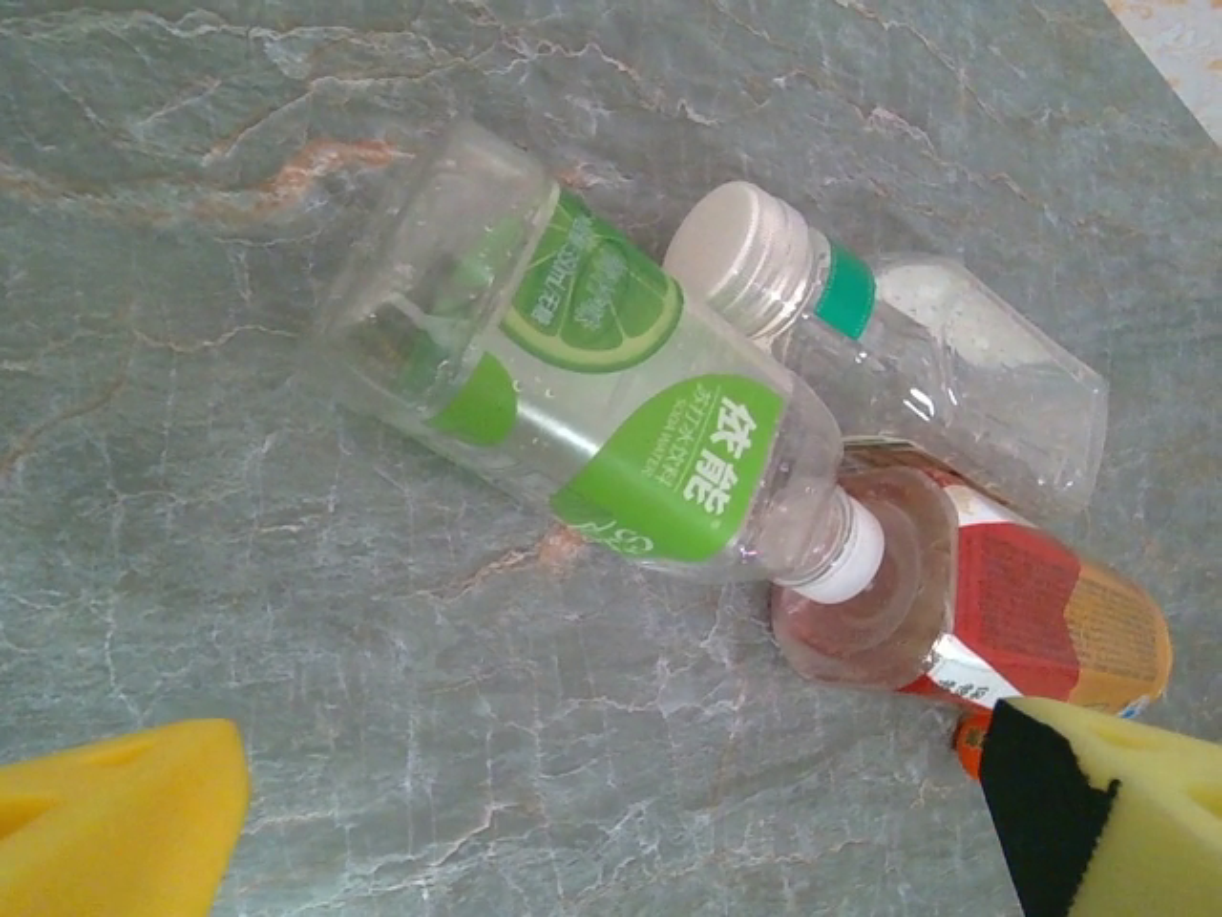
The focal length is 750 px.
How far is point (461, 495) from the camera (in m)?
0.194
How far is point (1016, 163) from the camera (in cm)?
33.7
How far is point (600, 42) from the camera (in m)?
0.219
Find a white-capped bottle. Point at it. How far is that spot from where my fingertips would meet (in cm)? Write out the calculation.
Where the fingertips would meet: pixel (611, 738), depth: about 9.4 cm
White-capped bottle: pixel (927, 367), depth: about 21.6 cm
Forward = object depth - fingertip depth = 21.6 - 9.4 = 12.2 cm
Right of the fingertips: about 9.3 cm
Down from the fingertips: about -6.1 cm
Distance = sqrt(forward^2 + right^2 + down^2) = sqrt(12.2^2 + 9.3^2 + (-6.1)^2) = 16.5 cm
